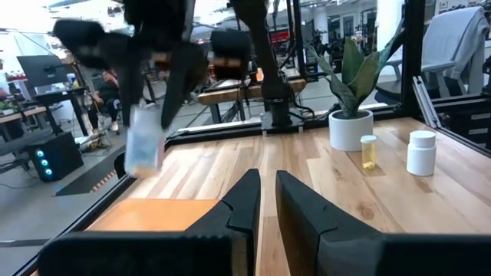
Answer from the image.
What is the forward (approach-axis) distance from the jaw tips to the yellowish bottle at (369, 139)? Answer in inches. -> 13.2
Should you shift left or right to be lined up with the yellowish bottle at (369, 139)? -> right
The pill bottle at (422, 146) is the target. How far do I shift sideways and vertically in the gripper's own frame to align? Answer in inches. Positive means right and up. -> (11.0, -3.7)
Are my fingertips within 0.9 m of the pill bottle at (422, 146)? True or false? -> true
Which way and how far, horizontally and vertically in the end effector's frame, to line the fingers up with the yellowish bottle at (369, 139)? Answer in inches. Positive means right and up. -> (8.4, -3.9)
